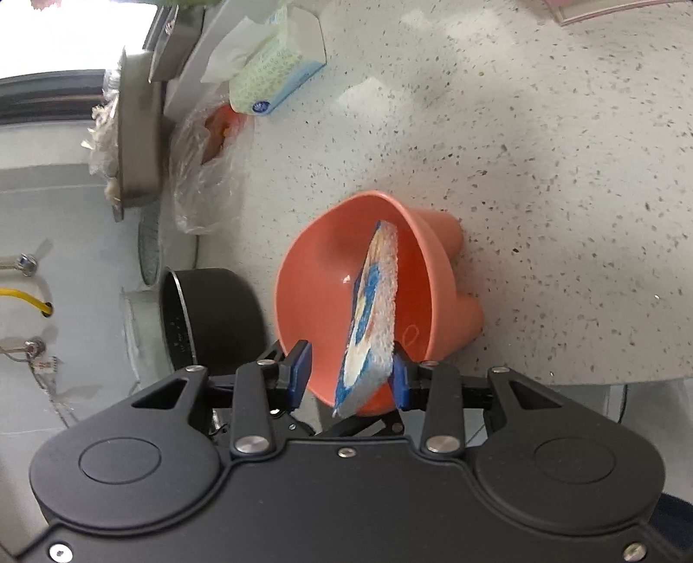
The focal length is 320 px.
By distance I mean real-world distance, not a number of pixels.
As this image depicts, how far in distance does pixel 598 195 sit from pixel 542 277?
66mm

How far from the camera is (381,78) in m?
0.257

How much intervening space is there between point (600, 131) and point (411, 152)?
15.0cm

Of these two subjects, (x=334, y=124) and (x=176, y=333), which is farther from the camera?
(x=176, y=333)

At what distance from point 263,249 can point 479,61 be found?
0.337 m

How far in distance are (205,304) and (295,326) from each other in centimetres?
19.0

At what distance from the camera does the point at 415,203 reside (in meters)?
0.249

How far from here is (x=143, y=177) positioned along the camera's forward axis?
1.528 ft

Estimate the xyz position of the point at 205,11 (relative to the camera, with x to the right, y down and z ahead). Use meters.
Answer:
(-0.207, -0.382, 0.323)

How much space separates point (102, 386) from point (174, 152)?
0.627 meters

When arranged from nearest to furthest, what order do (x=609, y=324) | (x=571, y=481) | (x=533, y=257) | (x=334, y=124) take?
(x=571, y=481) < (x=609, y=324) < (x=533, y=257) < (x=334, y=124)

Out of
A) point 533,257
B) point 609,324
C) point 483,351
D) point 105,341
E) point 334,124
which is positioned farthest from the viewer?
point 105,341

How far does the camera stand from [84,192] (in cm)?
63.2

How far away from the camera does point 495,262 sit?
8.06 inches

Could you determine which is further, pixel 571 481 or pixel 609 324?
pixel 609 324

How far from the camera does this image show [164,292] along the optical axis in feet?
1.561

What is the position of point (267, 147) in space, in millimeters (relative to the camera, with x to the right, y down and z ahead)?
(-106, -167, 402)

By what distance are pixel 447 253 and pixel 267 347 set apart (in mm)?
309

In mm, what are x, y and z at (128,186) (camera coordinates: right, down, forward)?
(-372, -147, 446)

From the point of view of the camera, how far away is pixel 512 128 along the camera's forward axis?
0.183 metres

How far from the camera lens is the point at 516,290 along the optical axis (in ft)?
0.640

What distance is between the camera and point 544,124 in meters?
0.166
